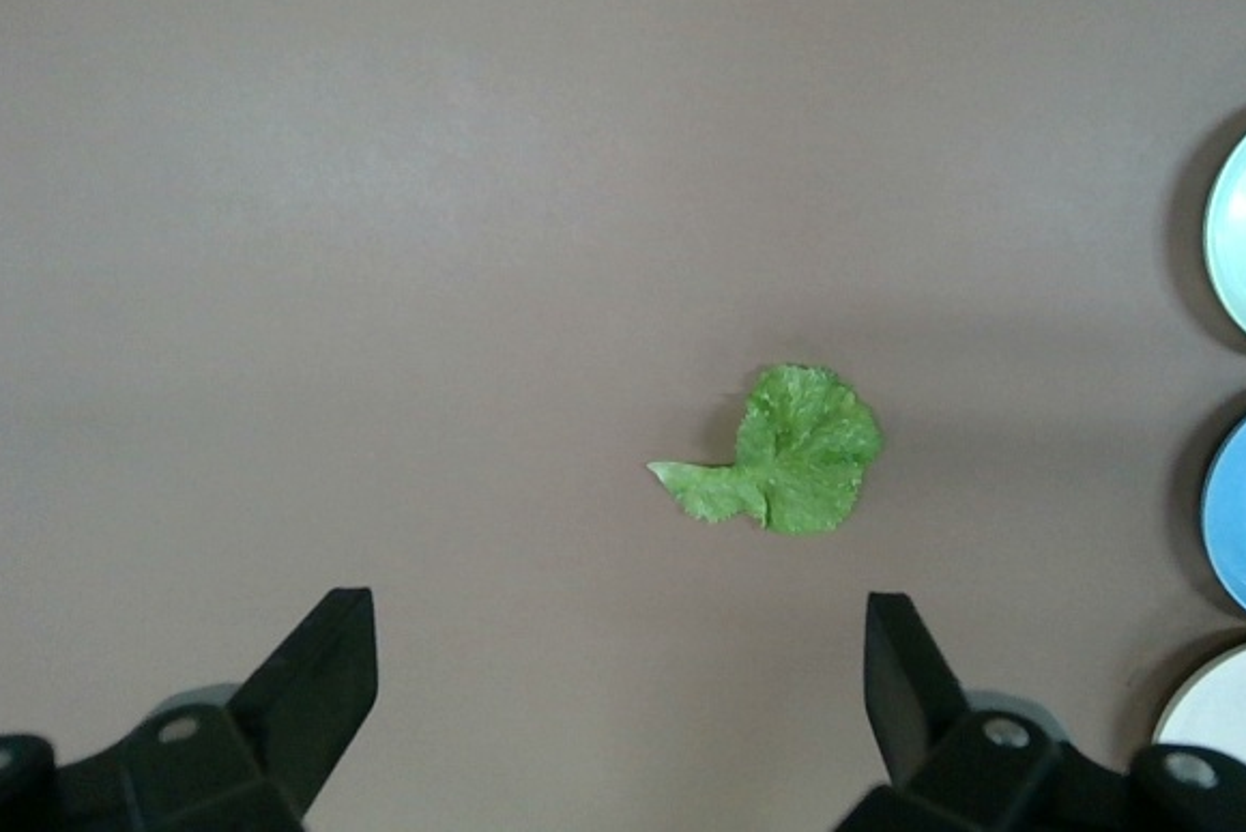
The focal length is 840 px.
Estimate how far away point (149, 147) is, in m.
0.601
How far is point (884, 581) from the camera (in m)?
0.644
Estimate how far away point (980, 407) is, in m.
0.630
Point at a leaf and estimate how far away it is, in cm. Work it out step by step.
Location: (806, 435)
Endpoints: (710, 522), (860, 399)
Span in pixels = √((860 - 710)² + (522 - 399)²) = 194 px
Physical span ≈ 14.5 cm
Depth = focal length × physical span / span in pixels = 840 × 14.5 / 194 = 62.8 cm
